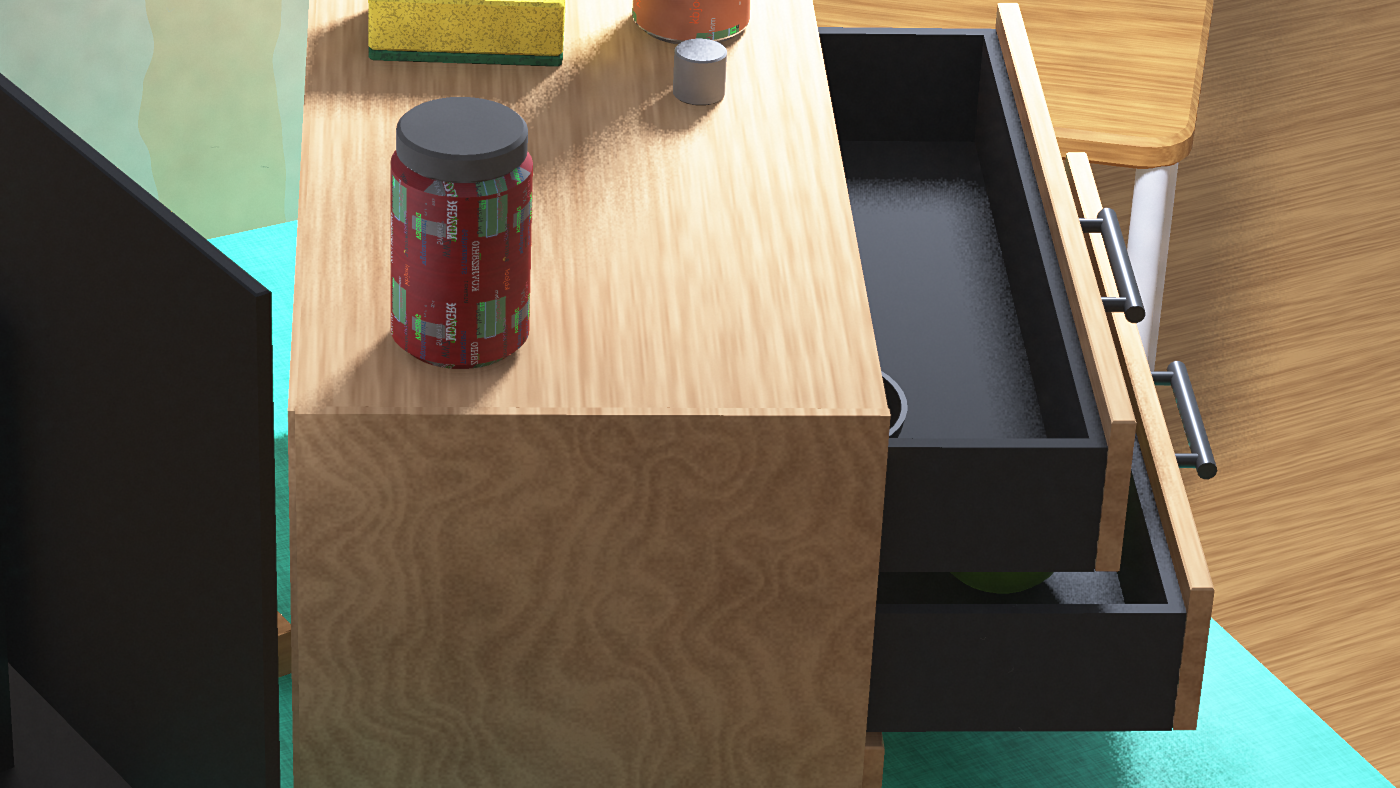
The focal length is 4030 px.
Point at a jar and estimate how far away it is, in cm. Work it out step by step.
Location: (460, 232)
Edges: (461, 97), (461, 368)
Span in pixels = 368 - 97 = 271 px
Real span ≈ 12.9 cm
Distance from the camera = focal length · real span / span in pixels = 4030 · 12.9 / 271 = 191.8 cm
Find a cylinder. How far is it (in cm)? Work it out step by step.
Location: (699, 72)
Edges: (698, 104), (701, 39)
Span in pixels = √((701 - 698)² + (104 - 39)²) = 65 px
Real span ≈ 3.5 cm
Distance from the camera = focal length · real span / span in pixels = 4030 · 3.5 / 65 = 217.0 cm
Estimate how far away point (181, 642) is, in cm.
191.0
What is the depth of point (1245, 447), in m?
3.802
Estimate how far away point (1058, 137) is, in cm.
334.8
